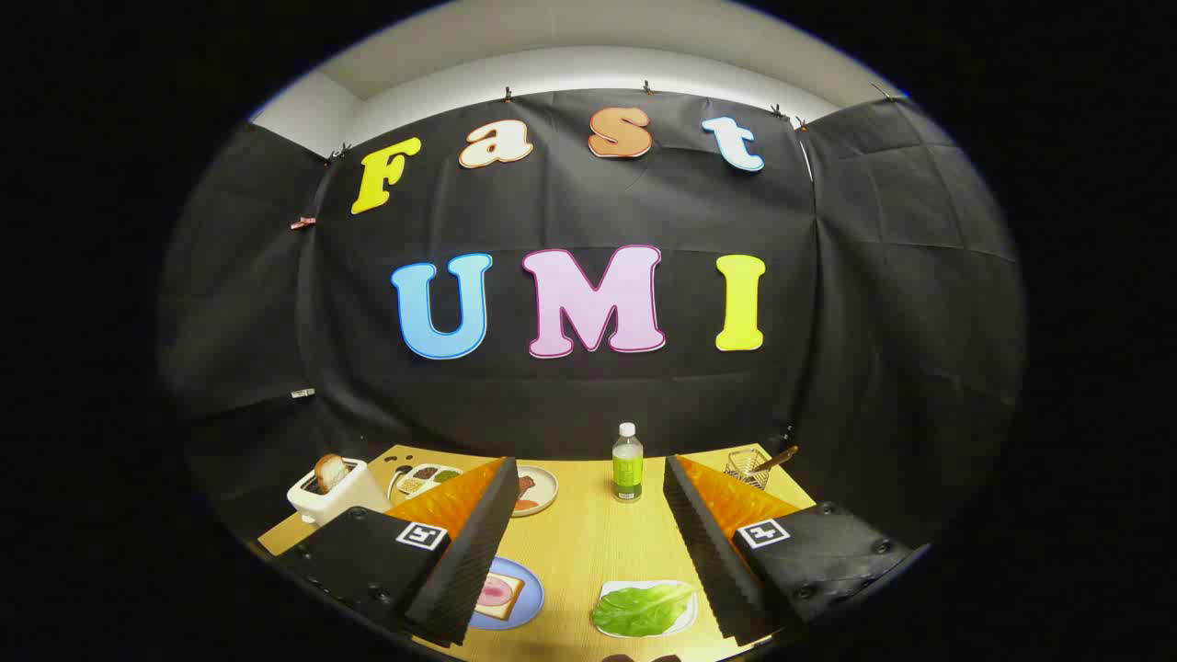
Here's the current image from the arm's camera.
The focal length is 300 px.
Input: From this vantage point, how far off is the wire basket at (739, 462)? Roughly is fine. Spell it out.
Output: fifty-nine centimetres
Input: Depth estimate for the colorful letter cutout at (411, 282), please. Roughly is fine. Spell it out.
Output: seventy-five centimetres
